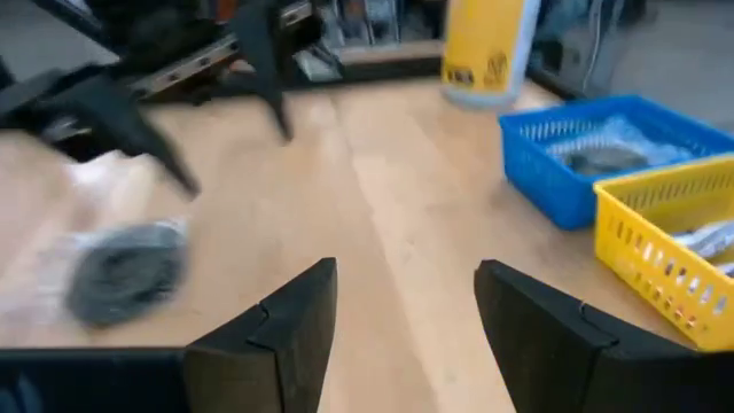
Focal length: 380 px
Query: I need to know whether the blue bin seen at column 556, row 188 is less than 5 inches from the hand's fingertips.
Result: No
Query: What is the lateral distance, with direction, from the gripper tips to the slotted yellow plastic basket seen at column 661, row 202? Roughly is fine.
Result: 8 inches right
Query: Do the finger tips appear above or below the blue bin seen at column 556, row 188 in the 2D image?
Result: Below
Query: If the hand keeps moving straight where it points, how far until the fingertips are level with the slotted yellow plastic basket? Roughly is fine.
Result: 6 inches
